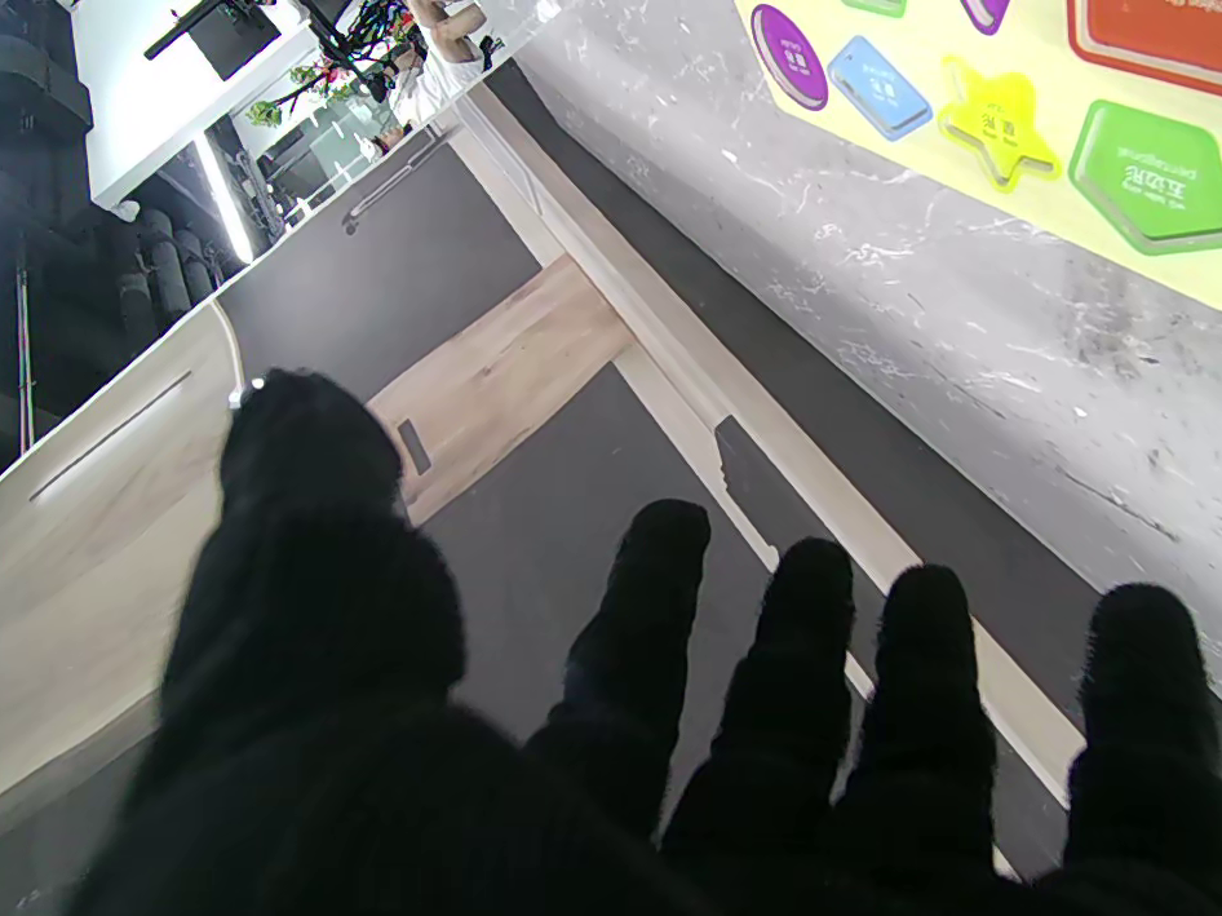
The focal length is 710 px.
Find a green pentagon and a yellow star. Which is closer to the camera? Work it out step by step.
Green pentagon: pixel (1151, 180), depth ≈ 18.7 cm
Yellow star: pixel (997, 124), depth ≈ 22.2 cm
Compare the depths: 18.7 < 22.2
Closer to the camera: green pentagon
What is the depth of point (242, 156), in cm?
401.5
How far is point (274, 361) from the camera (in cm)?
95.7
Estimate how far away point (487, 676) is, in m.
0.636
